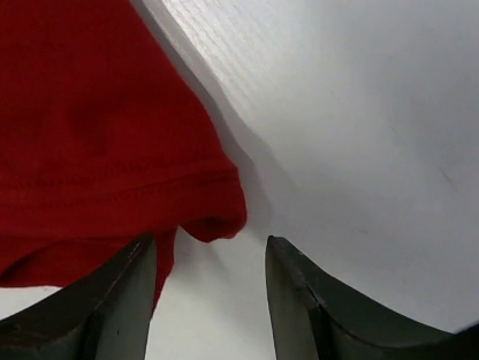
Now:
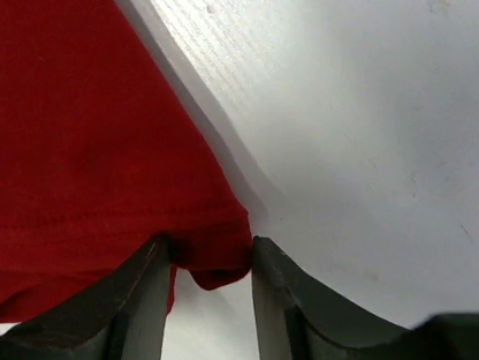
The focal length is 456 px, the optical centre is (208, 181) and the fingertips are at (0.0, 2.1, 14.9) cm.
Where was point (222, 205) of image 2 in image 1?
[212, 157]
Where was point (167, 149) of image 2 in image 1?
[162, 110]
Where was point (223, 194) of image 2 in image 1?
[213, 147]
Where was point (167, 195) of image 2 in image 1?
[163, 154]
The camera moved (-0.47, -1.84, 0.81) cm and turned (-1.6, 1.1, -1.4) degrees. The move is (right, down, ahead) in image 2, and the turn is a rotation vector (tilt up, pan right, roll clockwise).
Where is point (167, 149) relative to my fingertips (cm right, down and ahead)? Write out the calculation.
Same point in image 1: (162, 110)
Lens distortion: small
With the camera's turn undone = (162, 110) rotated by (1.6, -1.1, 1.4) degrees = (155, 96)
Shift in y = 96 - 149 = -53 px
Pixels from centre = 96 - 181 = -85 px
Depth = (focal length * move down - pixels from centre * move ahead) / shift = (456 * (-1.84) - (-85) * 0.81) / (-53) = (-839.04 - (-68.85)) / (-53) = -770.19 / (-53) = 14.5 cm
Right of the camera = (x - centre x) * depth / focal length = (167 - 208) * 14.5 / 456 = -1.3 cm
Down from the camera = (y - centre y) * depth / focal length = (149 - 181) * 14.5 / 456 = -1.0 cm
From the fingertips = (right, down, depth) - fingertips = (-1.3, -1.0, 14.5) - (0.0, 2.1, 14.9) = (-1.3, -3.1, -0.4) cm
Between the fingers? no
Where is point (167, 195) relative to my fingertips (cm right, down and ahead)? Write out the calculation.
Same point in image 1: (163, 154)
Lens distortion: small
With the camera's turn undone = (163, 154) rotated by (1.6, -1.1, 1.4) degrees = (155, 140)
Shift in y = 140 - 195 = -55 px
Pixels from centre = 140 - 181 = -41 px
Depth = (focal length * move down - pixels from centre * move ahead) / shift = (456 * (-1.84) - (-41) * 0.81) / (-55) = (-839.04 - (-33.21)) / (-55) = -805.83 / (-55) = 14.7 cm
Right of the camera = (x - centre x) * depth / focal length = (167 - 208) * 14.7 / 456 = -1.3 cm
Down from the camera = (y - centre y) * depth / focal length = (195 - 181) * 14.7 / 456 = 0.5 cm
From the fingertips = (right, down, depth) - fingertips = (-1.3, 0.5, 14.7) - (0.0, 2.1, 14.9) = (-1.3, -1.6, -0.2) cm
Between the fingers? maybe
